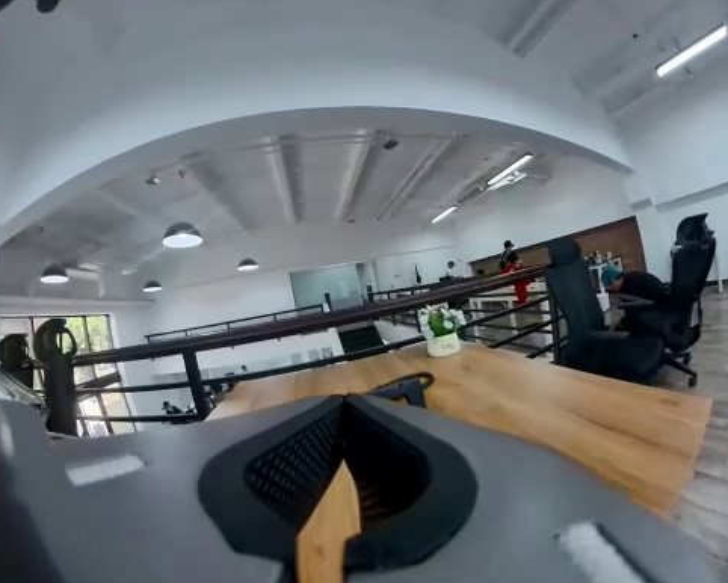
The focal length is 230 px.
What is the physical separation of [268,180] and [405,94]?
367.8cm

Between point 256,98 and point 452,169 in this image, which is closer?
point 256,98

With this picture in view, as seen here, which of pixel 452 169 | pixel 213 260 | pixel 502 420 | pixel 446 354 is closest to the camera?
pixel 502 420

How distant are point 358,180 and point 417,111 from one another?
381.3 cm

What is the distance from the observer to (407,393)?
1.504 ft

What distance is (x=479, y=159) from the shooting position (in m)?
4.10

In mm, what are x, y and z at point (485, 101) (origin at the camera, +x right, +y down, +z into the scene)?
(973, -1454, 1363)

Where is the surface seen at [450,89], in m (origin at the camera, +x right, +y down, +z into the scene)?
(0.661, -1.455, 1.291)

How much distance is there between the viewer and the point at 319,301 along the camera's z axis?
6.55 meters

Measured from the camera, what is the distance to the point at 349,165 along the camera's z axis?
418.4 cm

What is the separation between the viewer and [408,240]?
657.6cm

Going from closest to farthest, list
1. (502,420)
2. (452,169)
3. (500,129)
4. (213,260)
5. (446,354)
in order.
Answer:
(502,420) < (446,354) < (500,129) < (452,169) < (213,260)

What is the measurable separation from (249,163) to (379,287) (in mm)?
4395

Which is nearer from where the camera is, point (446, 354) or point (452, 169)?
point (446, 354)

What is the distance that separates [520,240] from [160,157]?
5927 mm

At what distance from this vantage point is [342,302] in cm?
672.3

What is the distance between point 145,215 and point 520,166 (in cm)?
755.0

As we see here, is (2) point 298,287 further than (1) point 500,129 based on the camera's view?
Yes

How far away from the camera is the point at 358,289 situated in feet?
22.35

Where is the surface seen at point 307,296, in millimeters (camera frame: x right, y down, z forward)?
(-1640, 158, 6480)

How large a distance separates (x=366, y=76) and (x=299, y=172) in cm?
334.8

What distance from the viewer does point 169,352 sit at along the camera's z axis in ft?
3.05

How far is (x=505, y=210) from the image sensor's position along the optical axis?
4.76 m
